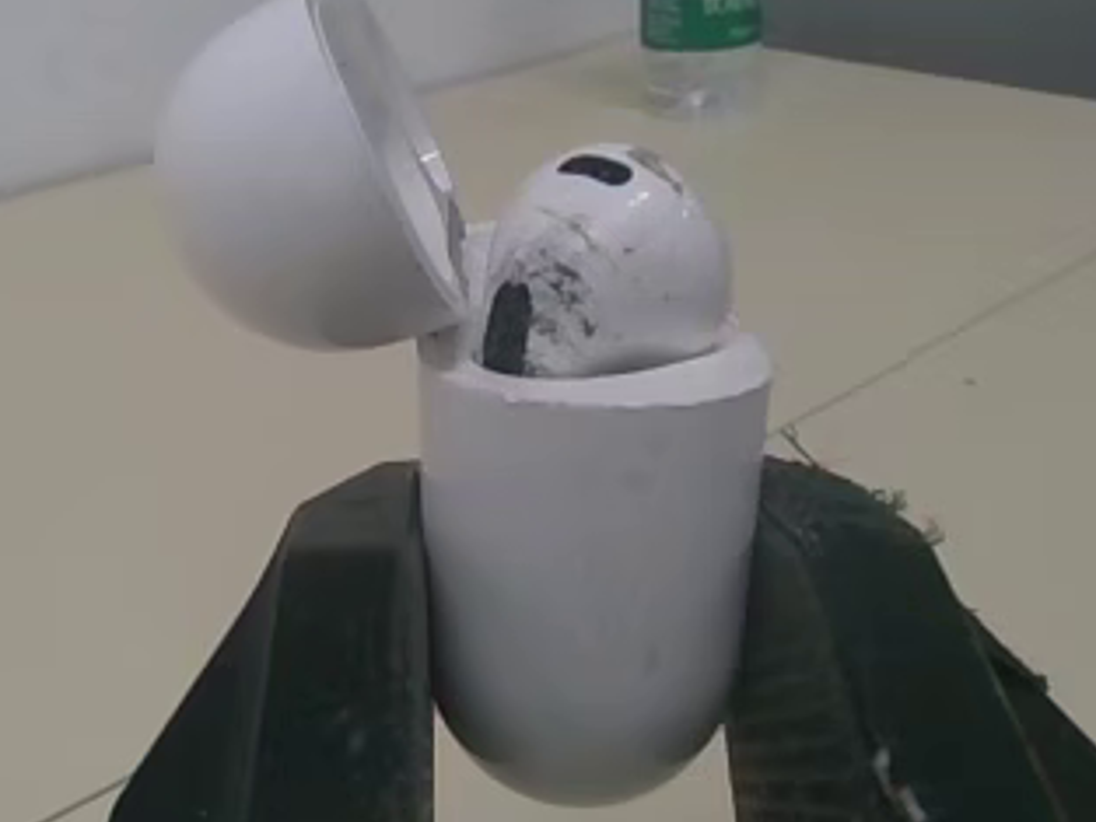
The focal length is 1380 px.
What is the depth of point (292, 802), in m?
0.063
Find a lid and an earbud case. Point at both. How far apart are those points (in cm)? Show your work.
Lid: pixel (292, 166), depth ≈ 7.2 cm
Earbud case: pixel (593, 568), depth ≈ 7.6 cm
Gap in the image plane ≈ 2.7 cm
Depth gap = 7.6 − 7.2 = 0.4 cm
Total distance = √(gap in the image plane² + depth gap²) = √(2.7² + 0.4²) = 2.7 cm
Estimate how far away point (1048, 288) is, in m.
0.508
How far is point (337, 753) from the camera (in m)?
0.065
